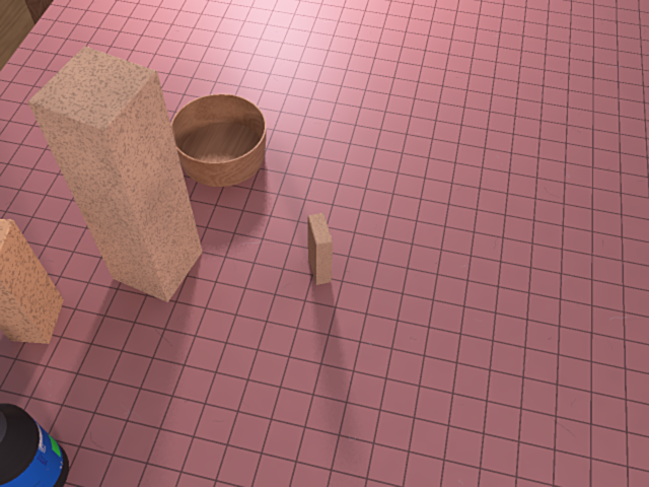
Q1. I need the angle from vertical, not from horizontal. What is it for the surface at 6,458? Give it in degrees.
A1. About 29 degrees

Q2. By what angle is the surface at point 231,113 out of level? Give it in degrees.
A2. About 84 degrees

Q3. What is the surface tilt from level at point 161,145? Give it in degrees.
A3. About 90 degrees

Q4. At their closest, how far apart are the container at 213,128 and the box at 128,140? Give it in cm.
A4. About 6.2 cm

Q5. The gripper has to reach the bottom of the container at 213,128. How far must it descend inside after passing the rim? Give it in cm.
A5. About 3.3 cm

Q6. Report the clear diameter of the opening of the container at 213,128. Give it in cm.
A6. About 8.5 cm

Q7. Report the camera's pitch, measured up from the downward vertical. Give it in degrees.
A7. About 34 degrees

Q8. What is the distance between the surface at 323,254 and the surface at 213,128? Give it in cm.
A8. About 20.9 cm

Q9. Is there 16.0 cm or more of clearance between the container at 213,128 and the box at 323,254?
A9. No

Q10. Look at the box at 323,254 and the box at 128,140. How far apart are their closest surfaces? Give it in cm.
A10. About 9.1 cm

